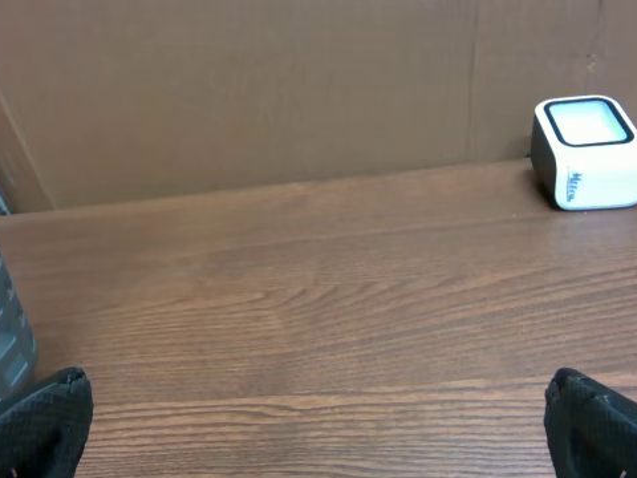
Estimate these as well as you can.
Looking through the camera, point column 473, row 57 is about 21.6 inches away.
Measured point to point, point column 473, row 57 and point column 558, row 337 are 15.1 inches apart.
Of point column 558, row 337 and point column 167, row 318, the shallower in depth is point column 558, row 337.
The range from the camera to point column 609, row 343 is 12.0 inches.
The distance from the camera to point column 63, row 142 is 25.4 inches.
